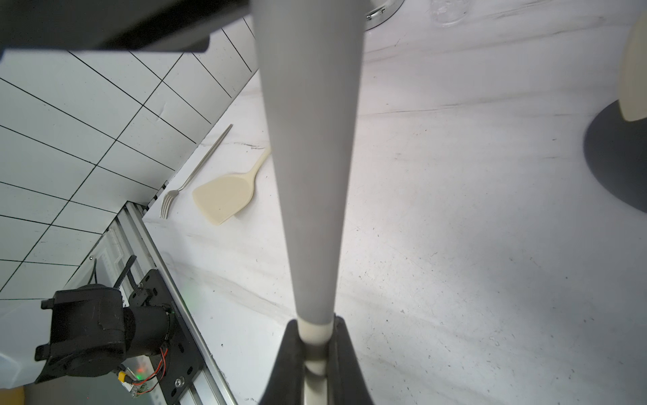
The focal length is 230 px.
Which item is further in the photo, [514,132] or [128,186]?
[128,186]

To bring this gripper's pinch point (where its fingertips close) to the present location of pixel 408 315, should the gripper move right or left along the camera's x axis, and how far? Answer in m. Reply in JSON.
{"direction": "right", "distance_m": 0.104}

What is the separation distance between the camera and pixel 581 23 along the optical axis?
282 mm

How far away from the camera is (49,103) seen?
14.65 inches

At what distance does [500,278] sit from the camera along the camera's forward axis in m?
0.232

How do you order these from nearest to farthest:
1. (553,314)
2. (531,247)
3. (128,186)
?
(553,314)
(531,247)
(128,186)

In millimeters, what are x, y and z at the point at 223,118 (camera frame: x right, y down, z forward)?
(-200, -172, 499)

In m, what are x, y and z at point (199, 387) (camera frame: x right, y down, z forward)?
(-0.160, 0.241, 0.316)

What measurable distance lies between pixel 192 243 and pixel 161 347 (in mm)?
152

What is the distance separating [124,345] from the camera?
269 mm

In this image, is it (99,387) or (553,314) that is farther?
(99,387)

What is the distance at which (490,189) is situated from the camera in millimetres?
262

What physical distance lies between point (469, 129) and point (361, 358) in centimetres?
29.4

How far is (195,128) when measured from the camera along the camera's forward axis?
1.828ft

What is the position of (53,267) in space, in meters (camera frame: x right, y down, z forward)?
(-0.567, 0.131, 0.489)

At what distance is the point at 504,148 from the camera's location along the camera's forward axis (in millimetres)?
270

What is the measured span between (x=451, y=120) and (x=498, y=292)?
201 mm

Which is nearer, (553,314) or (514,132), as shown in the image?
(553,314)

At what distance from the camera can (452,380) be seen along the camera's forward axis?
0.221 meters

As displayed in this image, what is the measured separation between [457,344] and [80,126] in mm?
655

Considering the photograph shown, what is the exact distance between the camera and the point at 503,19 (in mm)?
324

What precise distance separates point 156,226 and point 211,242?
16.3 centimetres

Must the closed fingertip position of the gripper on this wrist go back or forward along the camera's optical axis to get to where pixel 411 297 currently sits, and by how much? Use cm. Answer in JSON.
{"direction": "forward", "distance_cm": 16.1}

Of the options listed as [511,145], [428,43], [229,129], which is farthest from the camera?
[229,129]

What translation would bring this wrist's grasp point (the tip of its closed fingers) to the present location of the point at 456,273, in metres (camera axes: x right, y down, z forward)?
(0.156, 0.022, 0.153)

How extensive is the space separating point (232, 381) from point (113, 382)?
240mm

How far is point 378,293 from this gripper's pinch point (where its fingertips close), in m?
0.197
